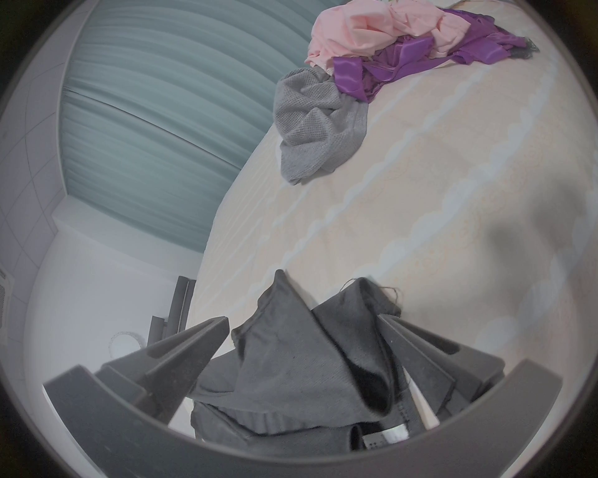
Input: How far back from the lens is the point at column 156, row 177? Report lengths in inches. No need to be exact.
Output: About 53 in
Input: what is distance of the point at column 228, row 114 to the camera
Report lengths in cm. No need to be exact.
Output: About 104 cm
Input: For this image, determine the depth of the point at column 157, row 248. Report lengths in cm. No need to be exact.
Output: About 195 cm
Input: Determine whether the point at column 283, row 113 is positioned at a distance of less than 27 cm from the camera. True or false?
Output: True
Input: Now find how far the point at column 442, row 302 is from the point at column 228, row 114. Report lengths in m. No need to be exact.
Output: About 1.56 m
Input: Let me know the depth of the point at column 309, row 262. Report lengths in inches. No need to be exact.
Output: About 7 in
